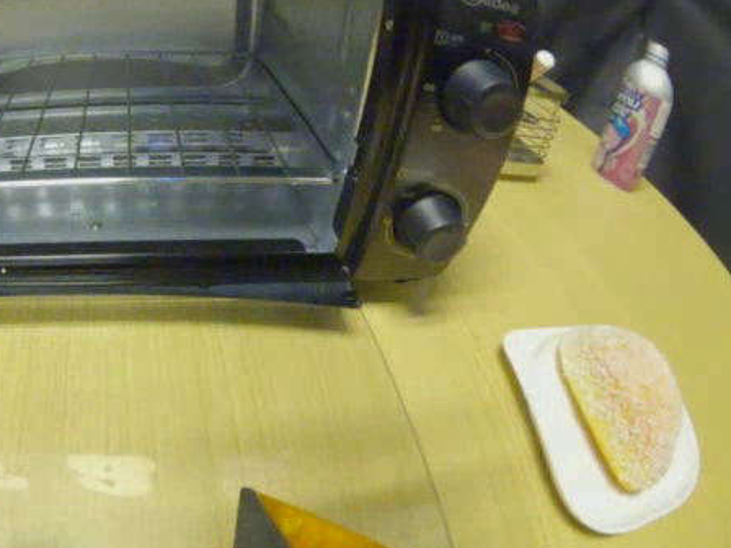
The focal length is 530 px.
Operator: Does the point at <287, 351> or the point at <487, 10> sit farther from the camera?
Robot: The point at <287, 351>
Operator: Figure out whether the point at <101, 227> or the point at <98, 59> is nearer the camera.
Robot: The point at <101, 227>
Operator: Could you work out the distance between the point at <366, 273> and the point at <98, 59>? (in mm)
Robot: Approx. 303mm
Operator: quick q: the point at <420, 240> under 100mm from the cam?
Robot: No
Operator: Distance of the point at <366, 273> from the lens? (in mm)
Robot: Approx. 288mm
Operator: More than 300mm between the camera and the point at <333, 111>?
Robot: No
Operator: Can you estimate how far the point at <487, 10> is from the point at <101, 227>? (in mm)
Robot: Approx. 223mm
